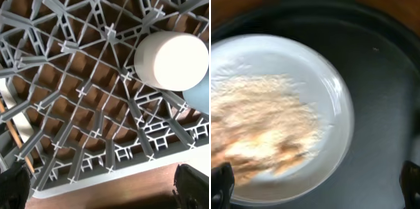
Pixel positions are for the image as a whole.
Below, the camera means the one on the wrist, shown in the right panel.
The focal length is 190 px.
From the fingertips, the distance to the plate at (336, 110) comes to 5.2 inches.
